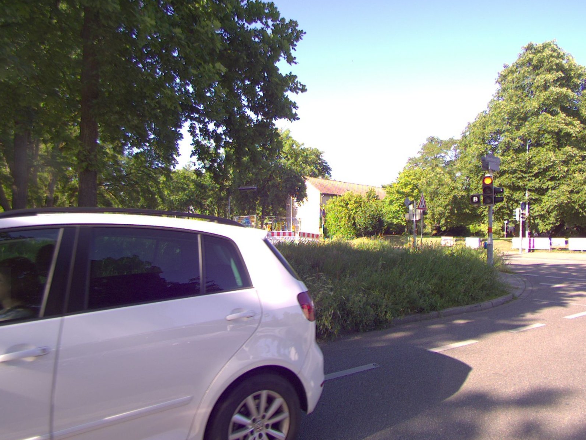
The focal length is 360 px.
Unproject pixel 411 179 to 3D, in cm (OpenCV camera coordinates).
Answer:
(1323, -436, 4135)

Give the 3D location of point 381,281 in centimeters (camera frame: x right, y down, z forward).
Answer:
(163, 109, 677)

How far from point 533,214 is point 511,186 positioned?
105 inches

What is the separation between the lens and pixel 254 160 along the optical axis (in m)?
7.65

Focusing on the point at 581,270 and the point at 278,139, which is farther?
the point at 581,270

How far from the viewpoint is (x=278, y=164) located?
32.1m

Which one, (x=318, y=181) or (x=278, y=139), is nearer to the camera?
(x=278, y=139)

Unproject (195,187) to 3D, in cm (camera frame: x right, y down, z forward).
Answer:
(-1053, -337, 3861)

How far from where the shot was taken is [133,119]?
204 inches

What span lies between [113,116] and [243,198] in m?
28.3

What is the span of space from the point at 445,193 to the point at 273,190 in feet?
48.7

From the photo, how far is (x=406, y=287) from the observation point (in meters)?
6.44

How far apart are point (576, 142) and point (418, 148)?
3451 centimetres

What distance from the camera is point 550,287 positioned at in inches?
393

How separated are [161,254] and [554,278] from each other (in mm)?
13383

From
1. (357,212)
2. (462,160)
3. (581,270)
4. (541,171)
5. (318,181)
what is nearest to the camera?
(581,270)

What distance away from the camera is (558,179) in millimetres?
27741

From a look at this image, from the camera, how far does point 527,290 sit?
951cm

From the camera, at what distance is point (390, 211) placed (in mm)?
41774

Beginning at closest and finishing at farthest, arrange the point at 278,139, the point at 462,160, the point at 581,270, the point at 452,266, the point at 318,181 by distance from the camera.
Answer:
the point at 278,139 → the point at 452,266 → the point at 581,270 → the point at 462,160 → the point at 318,181

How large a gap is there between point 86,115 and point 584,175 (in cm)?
3161

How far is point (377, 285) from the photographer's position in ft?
21.6

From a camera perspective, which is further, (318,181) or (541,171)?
(318,181)
